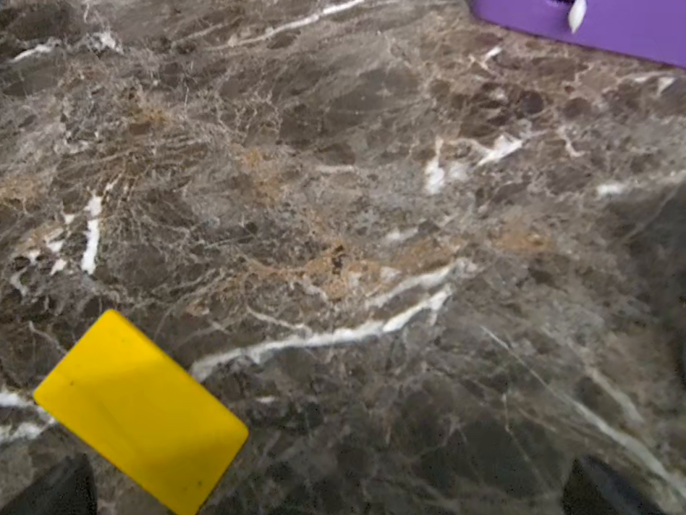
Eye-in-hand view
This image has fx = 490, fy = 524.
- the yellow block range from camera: 5.4 in
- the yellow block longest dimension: 2.2 in
